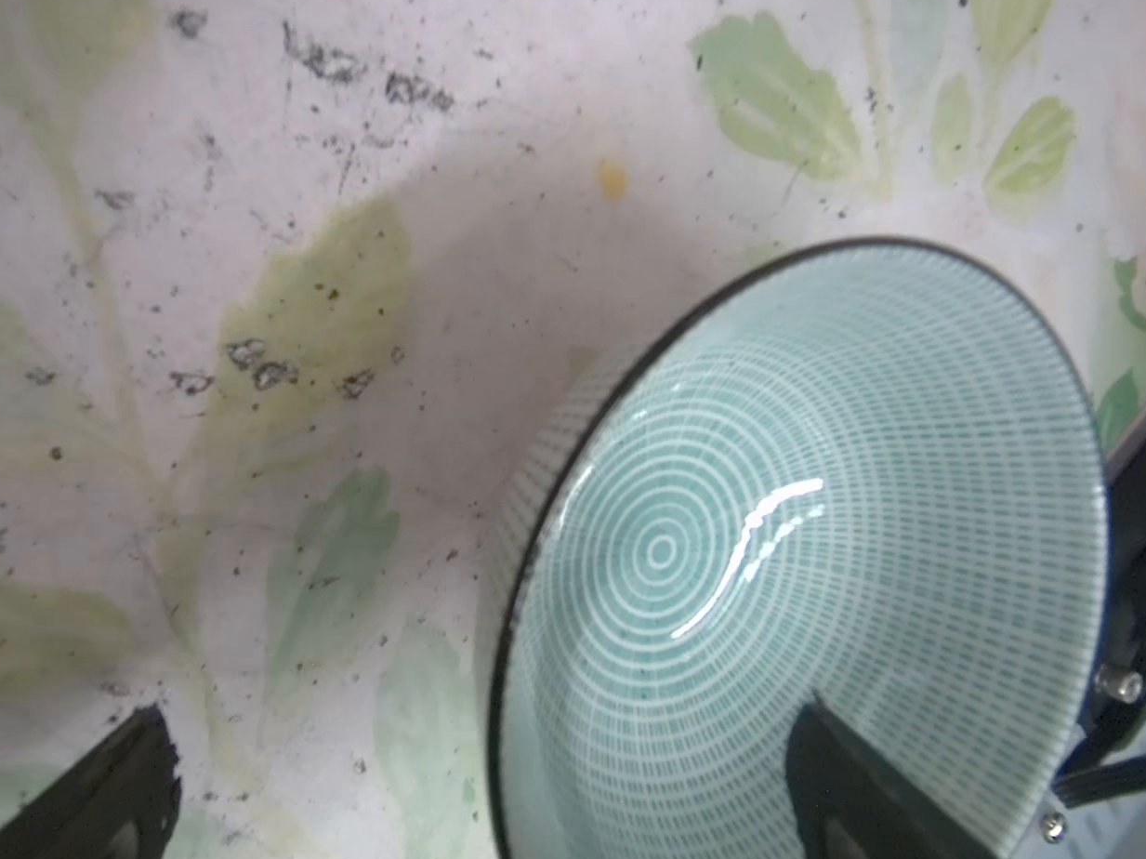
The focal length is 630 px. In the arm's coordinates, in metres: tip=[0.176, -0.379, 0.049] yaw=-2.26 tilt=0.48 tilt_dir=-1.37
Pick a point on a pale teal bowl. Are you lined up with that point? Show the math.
Pale teal bowl: at (806, 497)
Where the gripper would land: (478, 752)
Offset right in the image ≈ 0.080 m
Offset up in the image ≈ 0.026 m
Image right, in the arm's axes = (cos(yaw), sin(yaw)) = (cos(-2.26), sin(-2.26)) = (-0.636, -0.772)
Image up, in the arm's axes = (-sin(yaw), cos(yaw)) = (0.772, -0.636)
Move = offset right × image right + offset up × image up = 0.080 × (-0.636, -0.772) + 0.026 × (0.772, -0.636) = (-0.031, -0.078) m
New position = tip + move = (0.176, -0.379) + (-0.031, -0.078) = (0.145, -0.457) m
Length of the move = √((-0.031)² + (-0.078)²) = 0.084 m
Lined up (within 0.02 m)? 0.084 ≥ 0.02, so no
